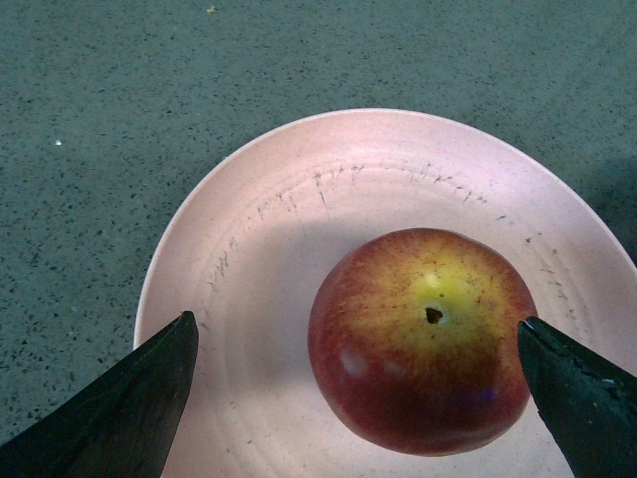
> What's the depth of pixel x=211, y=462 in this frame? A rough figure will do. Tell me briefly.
6 inches, roughly.
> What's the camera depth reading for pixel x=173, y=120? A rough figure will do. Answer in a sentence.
That's 9 inches.
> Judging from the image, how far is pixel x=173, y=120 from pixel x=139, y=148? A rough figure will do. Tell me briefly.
Around 1 inch, point to point.
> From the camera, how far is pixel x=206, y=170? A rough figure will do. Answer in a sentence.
The camera is 8 inches from pixel x=206, y=170.
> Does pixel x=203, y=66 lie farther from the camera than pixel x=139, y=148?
Yep
